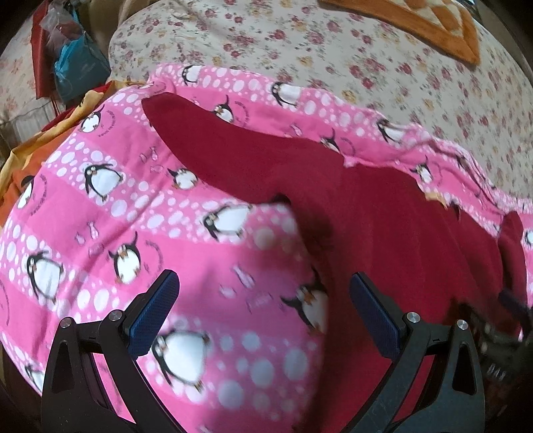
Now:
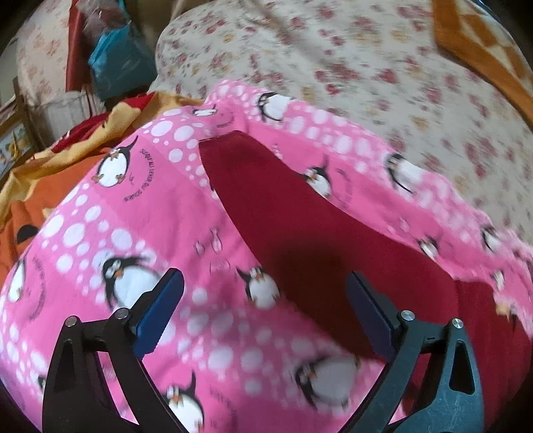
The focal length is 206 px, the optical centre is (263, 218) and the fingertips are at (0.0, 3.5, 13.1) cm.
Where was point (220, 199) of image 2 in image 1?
[156, 130]
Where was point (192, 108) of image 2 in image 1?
[137, 86]
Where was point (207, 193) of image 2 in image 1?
[147, 128]
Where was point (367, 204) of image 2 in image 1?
[262, 121]
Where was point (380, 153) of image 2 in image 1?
[266, 85]
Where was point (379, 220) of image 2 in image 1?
[275, 130]
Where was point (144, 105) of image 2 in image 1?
[105, 90]
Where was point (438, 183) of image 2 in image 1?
[318, 94]
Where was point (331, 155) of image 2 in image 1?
[230, 94]
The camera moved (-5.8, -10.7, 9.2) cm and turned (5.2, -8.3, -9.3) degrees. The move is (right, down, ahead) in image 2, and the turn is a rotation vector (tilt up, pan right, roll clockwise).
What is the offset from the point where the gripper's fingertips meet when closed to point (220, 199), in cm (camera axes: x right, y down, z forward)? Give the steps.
Match in image 1: (156, 130)
Lens distortion: too large to triangulate
Depth ≈ 19.0 cm
Right of the camera = (x - centre x) · depth / focal length = (220 - 263) · 19.0 / 206 = -4.0 cm
Down from the camera = (y - centre y) · depth / focal length = (199 - 218) · 19.0 / 206 = -1.8 cm
From the fingertips = (right, down, depth) - fingertips = (-4.0, -1.8, 19.0) - (0.0, 3.5, 13.1) = (-4.0, -5.3, 5.9) cm
Between the fingers? no
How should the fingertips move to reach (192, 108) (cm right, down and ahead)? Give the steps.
Match in image 1: (137, 86)
Lens distortion: too large to triangulate
Depth ≈ 22.7 cm
Right of the camera ≈ -9.2 cm
Down from the camera ≈ -14.2 cm
From the fingertips = (right, down, depth) - fingertips = (-9.2, -14.2, 22.7) - (0.0, 3.5, 13.1) = (-9.2, -17.7, 9.6) cm
Between the fingers? no
